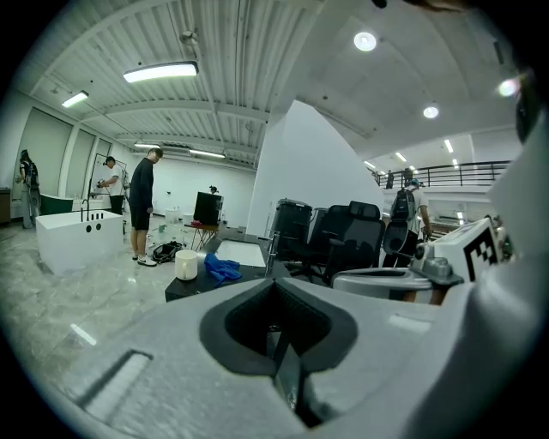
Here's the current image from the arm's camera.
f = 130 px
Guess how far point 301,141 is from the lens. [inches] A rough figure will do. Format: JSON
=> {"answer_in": 98}
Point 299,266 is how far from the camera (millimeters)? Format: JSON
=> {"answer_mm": 1796}
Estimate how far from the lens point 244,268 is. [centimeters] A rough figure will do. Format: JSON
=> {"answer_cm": 63}
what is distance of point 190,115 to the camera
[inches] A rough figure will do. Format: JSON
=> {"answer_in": 87}
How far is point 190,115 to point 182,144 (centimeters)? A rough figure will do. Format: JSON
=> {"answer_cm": 217}
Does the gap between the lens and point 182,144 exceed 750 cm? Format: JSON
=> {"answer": false}
